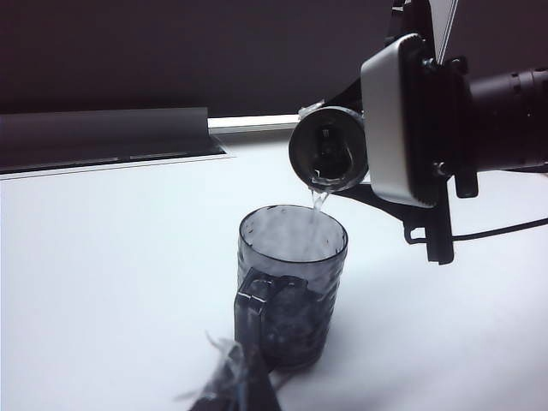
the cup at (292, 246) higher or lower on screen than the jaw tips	higher
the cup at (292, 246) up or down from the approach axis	down
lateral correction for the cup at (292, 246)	right
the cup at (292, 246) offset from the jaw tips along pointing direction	20 centimeters
